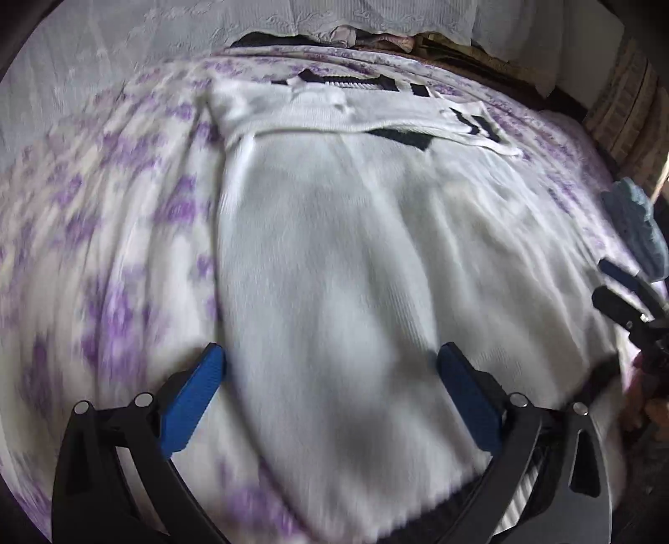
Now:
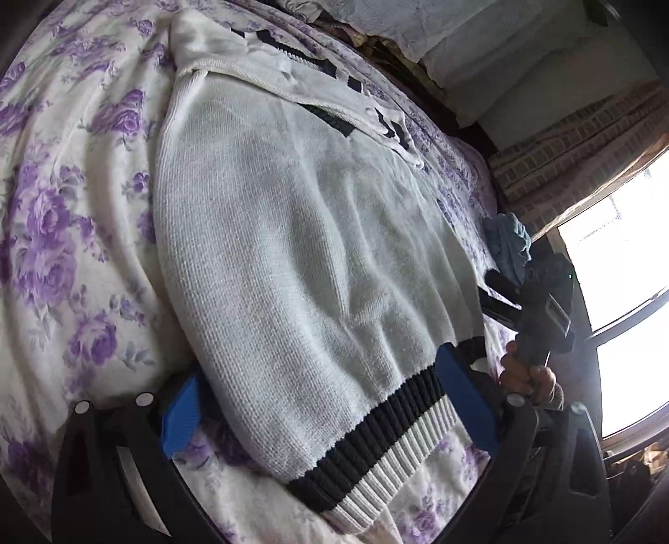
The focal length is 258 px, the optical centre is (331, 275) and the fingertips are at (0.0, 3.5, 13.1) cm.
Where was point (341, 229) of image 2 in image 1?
[432, 265]
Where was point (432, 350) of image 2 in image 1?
[552, 391]
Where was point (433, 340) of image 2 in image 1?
[556, 380]
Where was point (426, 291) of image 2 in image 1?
[547, 315]
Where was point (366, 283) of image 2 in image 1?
[465, 327]
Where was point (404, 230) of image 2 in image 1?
[514, 242]
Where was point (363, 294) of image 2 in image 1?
[461, 342]
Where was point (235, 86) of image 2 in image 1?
[286, 139]
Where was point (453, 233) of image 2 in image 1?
[573, 225]
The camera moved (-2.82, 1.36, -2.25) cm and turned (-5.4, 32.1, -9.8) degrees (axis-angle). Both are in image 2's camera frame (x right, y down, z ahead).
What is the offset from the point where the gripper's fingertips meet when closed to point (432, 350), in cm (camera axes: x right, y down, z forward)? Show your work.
Match in image 1: (552, 391)
Lens distortion: too large to triangulate
Depth ≈ 16.4 cm
Right of the camera ≈ 7.0 cm
Down from the camera ≈ 5.2 cm
Offset = (right, down, depth) - fingertips = (7.0, 5.2, 16.4) - (0.0, 3.5, 13.1) = (7.0, 1.7, 3.3) cm
Between the fingers? no
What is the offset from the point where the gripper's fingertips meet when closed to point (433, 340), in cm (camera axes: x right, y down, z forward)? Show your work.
Match in image 1: (556, 380)
Lens distortion: too large to triangulate
Depth ≈ 17.0 cm
Right of the camera ≈ 7.3 cm
Down from the camera ≈ 4.7 cm
Offset = (right, down, depth) - fingertips = (7.3, 4.7, 17.0) - (0.0, 3.5, 13.1) = (7.3, 1.2, 3.9) cm
Between the fingers? no
